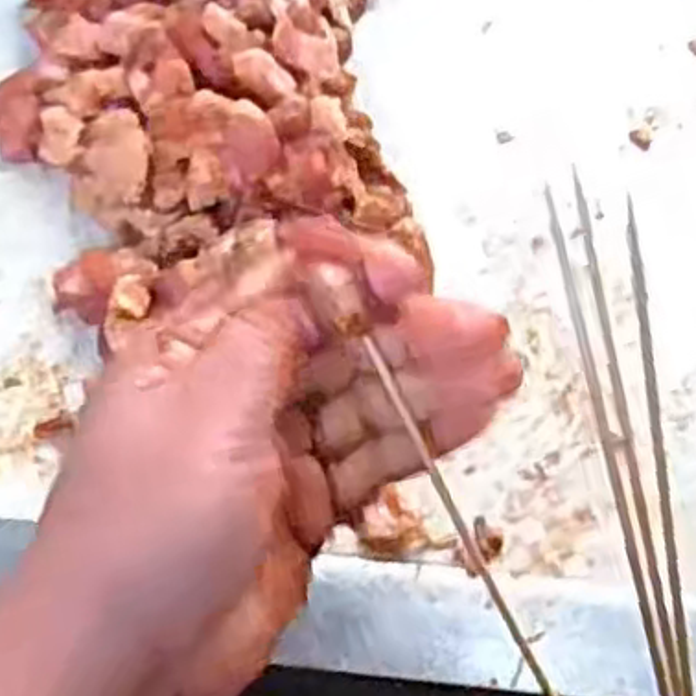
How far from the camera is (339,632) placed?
1.176 feet

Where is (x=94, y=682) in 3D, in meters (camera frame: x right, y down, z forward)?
(-0.055, 0.073, 0.250)

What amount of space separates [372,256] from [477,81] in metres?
0.208

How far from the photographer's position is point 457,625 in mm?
356

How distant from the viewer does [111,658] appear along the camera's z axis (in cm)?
25.0

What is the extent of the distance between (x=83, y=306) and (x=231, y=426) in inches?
6.83

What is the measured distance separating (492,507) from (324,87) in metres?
0.187

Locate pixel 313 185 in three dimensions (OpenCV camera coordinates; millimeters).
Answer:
(-12, -60, 409)

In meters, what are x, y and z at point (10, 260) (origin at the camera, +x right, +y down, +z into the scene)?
(-0.127, -0.033, 0.433)

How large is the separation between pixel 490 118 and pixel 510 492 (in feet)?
0.549

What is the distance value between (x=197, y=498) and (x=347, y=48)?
0.923ft

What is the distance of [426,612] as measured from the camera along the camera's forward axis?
35.9cm

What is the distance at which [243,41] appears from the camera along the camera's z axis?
44.6 cm

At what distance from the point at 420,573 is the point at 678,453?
0.326ft

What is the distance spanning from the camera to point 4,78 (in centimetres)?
48.2

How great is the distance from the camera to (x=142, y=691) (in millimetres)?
258

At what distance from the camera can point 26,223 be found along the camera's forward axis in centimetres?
44.2

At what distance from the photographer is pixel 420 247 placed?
0.416 m
